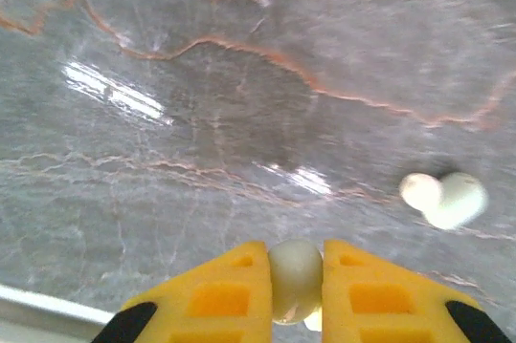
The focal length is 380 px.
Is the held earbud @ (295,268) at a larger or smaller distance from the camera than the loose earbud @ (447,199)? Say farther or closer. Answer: closer
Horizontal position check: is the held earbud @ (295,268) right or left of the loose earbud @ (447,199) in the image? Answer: left
